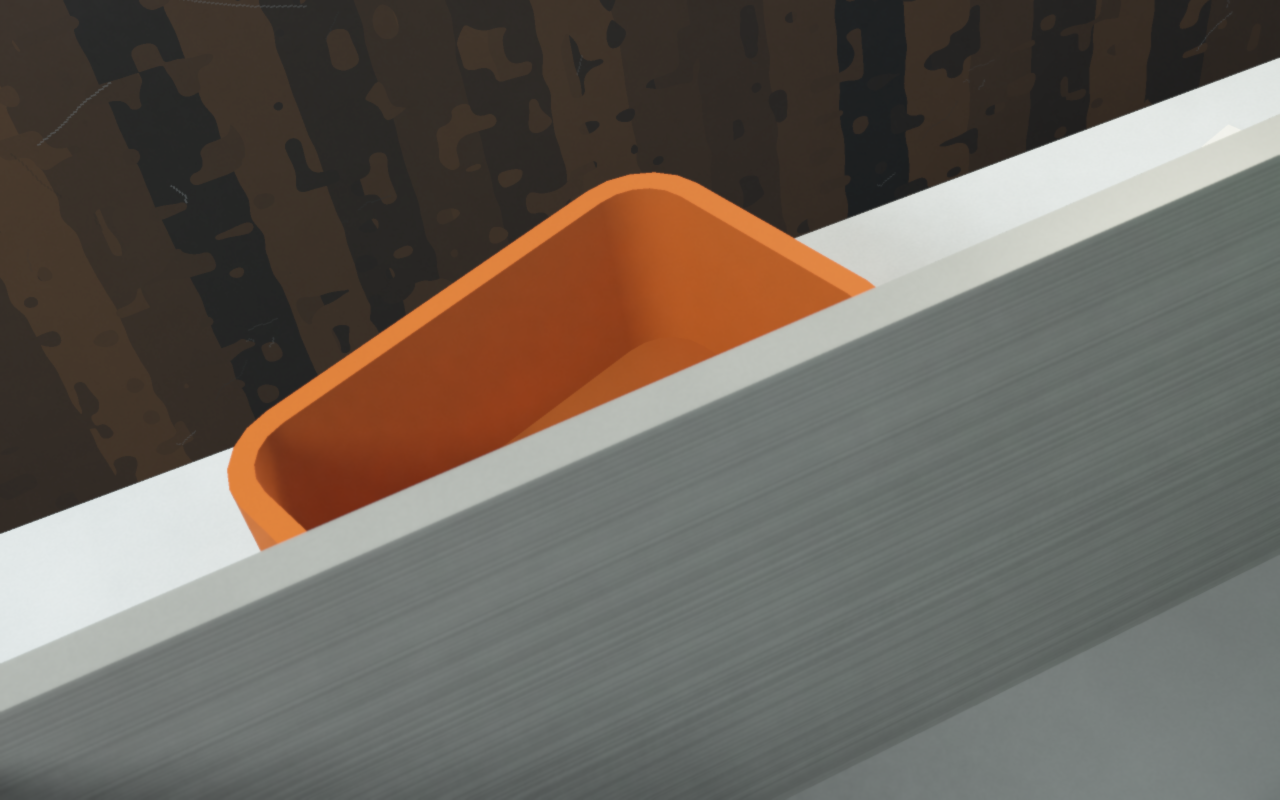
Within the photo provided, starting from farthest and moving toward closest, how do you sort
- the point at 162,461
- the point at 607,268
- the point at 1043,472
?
the point at 162,461 > the point at 607,268 > the point at 1043,472

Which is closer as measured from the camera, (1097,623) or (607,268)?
(1097,623)

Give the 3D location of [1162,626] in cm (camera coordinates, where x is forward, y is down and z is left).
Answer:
(32.7, 4.7, -10.8)

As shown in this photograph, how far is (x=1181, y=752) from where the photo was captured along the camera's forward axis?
1.009ft

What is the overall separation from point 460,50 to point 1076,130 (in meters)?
0.314

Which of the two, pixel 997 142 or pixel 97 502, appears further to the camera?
pixel 997 142

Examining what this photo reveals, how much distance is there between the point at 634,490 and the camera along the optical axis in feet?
0.764

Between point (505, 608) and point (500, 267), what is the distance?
136mm

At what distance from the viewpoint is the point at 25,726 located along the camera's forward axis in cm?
21.1

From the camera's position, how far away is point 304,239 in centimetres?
62.9

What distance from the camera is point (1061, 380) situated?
26.1 centimetres

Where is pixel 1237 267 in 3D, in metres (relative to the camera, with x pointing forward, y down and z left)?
(0.262, -0.022, -0.099)

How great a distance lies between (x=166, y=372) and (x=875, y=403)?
1.524 ft

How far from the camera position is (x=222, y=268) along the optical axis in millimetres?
624

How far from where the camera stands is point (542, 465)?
22.4 cm

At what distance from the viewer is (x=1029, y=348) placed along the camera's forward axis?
25.2 cm

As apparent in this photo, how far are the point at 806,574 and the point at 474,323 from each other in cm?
12.4

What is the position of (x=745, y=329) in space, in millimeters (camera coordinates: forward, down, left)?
(380, -17, -25)

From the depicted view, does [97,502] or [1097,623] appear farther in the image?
[97,502]

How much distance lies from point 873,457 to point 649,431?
0.045 meters

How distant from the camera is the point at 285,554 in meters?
0.219

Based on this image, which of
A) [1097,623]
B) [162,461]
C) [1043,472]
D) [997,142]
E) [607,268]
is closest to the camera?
[1043,472]
